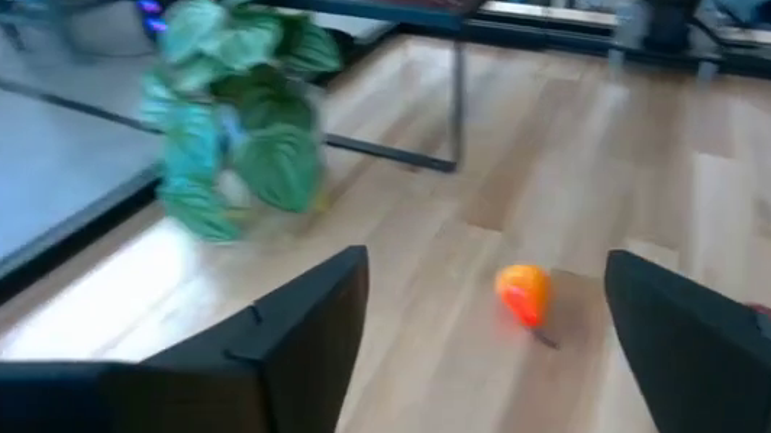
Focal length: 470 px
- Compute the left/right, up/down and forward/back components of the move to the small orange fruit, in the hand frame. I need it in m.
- 0.035 m right, 0.089 m down and 0.151 m forward
